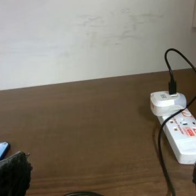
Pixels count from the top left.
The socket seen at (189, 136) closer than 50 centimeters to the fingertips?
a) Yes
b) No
a

